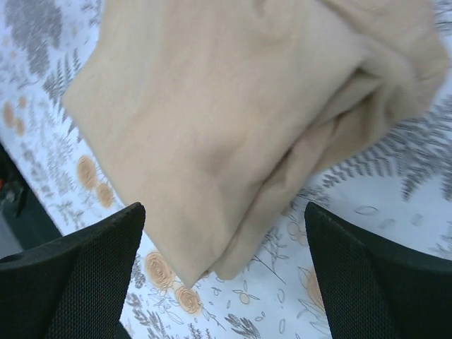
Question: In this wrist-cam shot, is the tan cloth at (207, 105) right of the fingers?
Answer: No

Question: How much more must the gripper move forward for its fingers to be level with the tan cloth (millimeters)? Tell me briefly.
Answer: About 74 mm along the axis.

